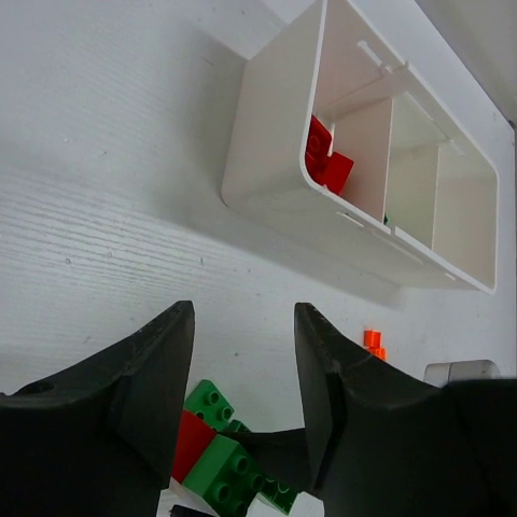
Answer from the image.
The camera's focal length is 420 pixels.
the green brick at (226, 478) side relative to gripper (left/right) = left
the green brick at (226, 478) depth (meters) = 0.21
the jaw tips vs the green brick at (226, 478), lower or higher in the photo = higher
